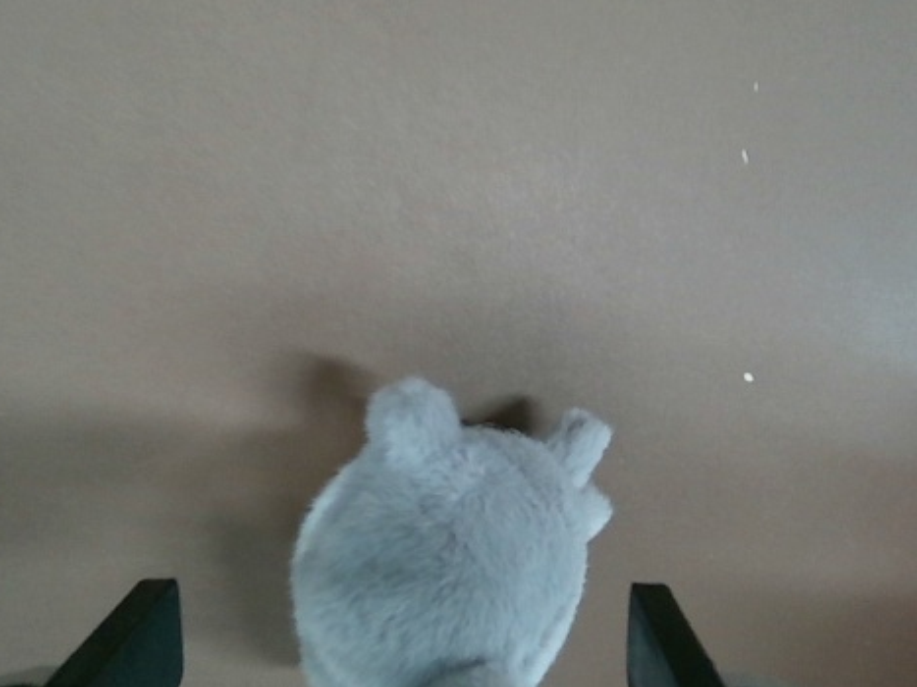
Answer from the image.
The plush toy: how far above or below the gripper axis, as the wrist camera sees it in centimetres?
0.8 up
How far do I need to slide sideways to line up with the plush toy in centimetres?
0.7 right
